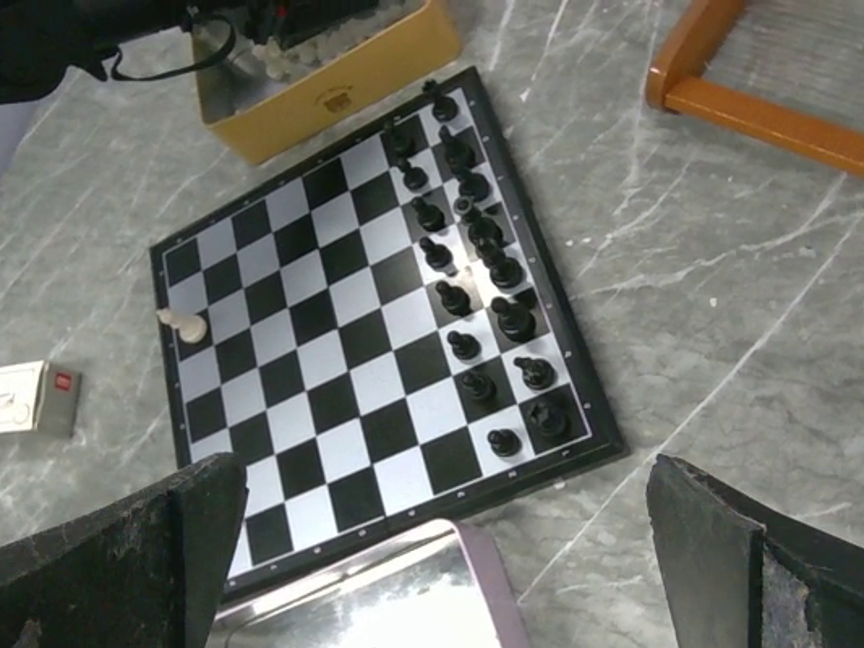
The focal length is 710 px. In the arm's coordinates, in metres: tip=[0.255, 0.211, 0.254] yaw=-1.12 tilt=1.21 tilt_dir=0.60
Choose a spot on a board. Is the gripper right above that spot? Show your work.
Board: pixel (325, 378)
Going straight down, the gripper lands at: (632, 555)
Gap right in the image ≈ -0.182 m
Gap up in the image ≈ 0.113 m
Image right, in the arm's axes = (cos(yaw), sin(yaw)) = (cos(-1.12), sin(-1.12)) = (0.436, -0.900)
Image up, in the arm's axes = (-sin(yaw), cos(yaw)) = (0.900, 0.436)
Move = gap right · image right + gap up · image up = -0.182 · (0.436, -0.900) + 0.113 · (0.900, 0.436) = (0.022, 0.213) m
New position = tip + move = (0.255, 0.211) + (0.022, 0.213) = (0.277, 0.424) m
Distance to move = √(0.022² + 0.213²) = 0.214 m
Lined up (within 0.02 m)? 0.214 ≥ 0.02, so no
